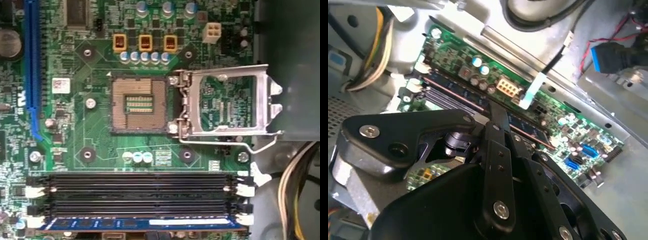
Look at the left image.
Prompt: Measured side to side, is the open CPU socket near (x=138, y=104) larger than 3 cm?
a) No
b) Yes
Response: b) Yes

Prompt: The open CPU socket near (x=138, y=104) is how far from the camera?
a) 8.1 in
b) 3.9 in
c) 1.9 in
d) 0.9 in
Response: a) 8.1 in

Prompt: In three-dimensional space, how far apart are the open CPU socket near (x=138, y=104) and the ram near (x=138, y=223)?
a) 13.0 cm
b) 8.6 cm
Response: b) 8.6 cm

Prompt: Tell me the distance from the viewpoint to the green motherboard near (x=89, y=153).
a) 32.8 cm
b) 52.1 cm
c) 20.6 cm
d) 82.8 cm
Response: c) 20.6 cm

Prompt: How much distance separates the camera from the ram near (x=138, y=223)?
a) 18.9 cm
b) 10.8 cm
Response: a) 18.9 cm

